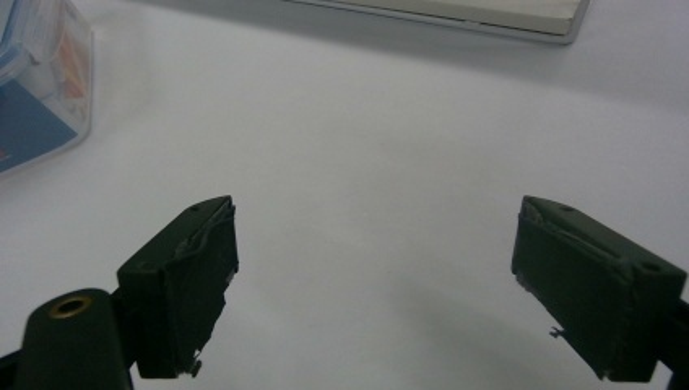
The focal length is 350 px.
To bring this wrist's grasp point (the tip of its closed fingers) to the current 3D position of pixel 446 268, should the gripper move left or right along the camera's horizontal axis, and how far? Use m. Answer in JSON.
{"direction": "right", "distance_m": 0.035}

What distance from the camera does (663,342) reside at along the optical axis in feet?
0.213

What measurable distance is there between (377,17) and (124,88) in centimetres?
20.1

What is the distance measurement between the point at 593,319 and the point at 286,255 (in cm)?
12.5

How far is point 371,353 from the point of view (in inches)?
5.53

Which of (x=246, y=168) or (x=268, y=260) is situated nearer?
(x=268, y=260)

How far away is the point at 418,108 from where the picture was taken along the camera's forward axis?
8.05 inches

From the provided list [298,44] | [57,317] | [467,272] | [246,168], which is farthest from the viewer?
[298,44]

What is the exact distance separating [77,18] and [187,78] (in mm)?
141

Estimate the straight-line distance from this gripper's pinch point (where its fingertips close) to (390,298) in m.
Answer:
0.055

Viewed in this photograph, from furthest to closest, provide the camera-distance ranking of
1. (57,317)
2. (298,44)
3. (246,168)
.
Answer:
(298,44)
(246,168)
(57,317)

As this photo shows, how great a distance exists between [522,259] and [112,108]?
286mm

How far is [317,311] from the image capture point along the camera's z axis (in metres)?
0.153

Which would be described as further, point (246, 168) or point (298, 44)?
point (298, 44)

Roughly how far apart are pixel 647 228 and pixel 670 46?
0.393ft

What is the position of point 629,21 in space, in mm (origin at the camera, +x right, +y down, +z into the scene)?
(171, -103, 210)

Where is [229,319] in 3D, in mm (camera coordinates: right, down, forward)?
(-51, 56, 157)

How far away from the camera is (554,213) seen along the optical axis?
8.3 centimetres

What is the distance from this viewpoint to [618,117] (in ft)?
0.579

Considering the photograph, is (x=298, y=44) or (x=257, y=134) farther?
(x=298, y=44)

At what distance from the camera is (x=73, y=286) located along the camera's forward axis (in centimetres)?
18.1

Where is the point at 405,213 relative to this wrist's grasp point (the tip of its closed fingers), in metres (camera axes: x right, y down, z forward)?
(0.021, 0.003, 0.058)

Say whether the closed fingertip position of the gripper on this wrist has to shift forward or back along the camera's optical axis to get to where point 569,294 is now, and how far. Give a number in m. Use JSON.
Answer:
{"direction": "back", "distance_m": 0.035}

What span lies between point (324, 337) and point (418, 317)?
4.0cm

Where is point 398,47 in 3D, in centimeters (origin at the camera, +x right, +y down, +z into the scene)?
(3.7, -9.8, 23.6)

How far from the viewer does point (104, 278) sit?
0.180 m

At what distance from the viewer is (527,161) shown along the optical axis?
6.80 inches
